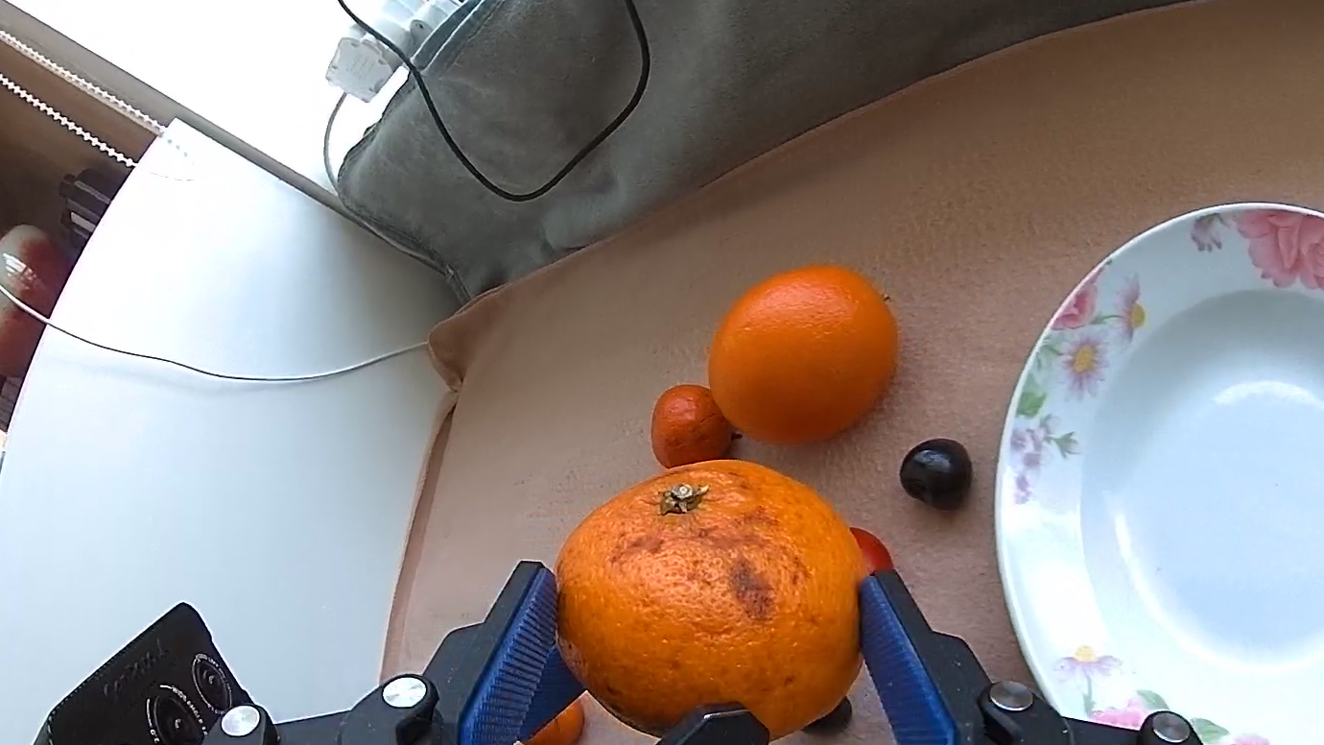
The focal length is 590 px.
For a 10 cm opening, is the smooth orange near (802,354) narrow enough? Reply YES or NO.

YES.

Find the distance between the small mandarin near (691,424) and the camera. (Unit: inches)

10.1 in.

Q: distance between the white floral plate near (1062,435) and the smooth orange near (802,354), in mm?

92 mm.

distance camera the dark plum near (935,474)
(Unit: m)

0.184 m.

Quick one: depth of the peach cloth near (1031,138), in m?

0.216 m.

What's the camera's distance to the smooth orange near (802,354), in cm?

20.1 cm.

